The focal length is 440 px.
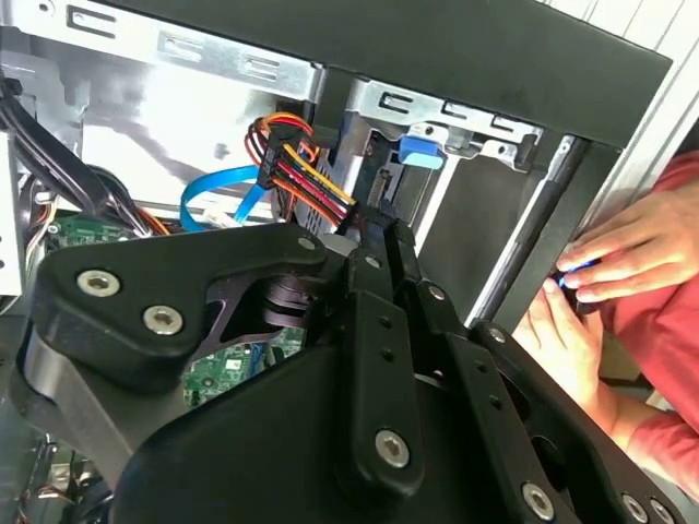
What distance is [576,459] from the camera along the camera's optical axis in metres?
0.089

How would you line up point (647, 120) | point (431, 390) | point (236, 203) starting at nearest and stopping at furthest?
point (431, 390) < point (236, 203) < point (647, 120)

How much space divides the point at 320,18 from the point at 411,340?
95 mm

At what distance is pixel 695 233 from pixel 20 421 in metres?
0.582

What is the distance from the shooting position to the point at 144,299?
7.1cm

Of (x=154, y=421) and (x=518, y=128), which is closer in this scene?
(x=154, y=421)

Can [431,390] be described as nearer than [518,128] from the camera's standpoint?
Yes

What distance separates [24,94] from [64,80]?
0.066ft

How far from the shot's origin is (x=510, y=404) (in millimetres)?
86

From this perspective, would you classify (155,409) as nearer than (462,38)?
Yes

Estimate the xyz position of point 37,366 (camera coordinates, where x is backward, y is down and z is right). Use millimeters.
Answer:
(-68, 17, -49)

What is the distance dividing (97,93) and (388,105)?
0.704 ft

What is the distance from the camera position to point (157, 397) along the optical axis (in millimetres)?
68

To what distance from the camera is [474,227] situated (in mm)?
250

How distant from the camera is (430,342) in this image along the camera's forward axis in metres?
0.107

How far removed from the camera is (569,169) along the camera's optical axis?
0.181 m

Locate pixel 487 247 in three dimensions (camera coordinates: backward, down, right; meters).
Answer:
(-0.234, -0.007, 0.076)

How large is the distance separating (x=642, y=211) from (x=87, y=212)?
1.495ft

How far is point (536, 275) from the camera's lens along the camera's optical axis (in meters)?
0.206

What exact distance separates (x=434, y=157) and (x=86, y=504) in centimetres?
38.1

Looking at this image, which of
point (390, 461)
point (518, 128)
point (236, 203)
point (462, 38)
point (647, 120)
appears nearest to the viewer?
point (390, 461)

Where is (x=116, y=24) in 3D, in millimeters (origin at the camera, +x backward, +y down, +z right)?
(-114, -63, -62)

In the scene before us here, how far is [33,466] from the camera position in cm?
36.2
